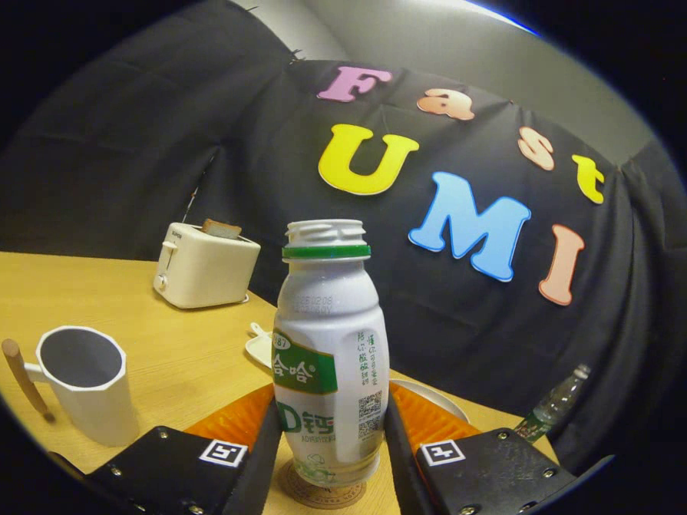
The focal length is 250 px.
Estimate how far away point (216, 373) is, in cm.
30.5
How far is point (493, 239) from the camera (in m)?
0.648
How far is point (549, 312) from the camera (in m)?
0.592
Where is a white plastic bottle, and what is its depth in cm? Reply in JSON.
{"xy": [328, 325], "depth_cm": 9.4}
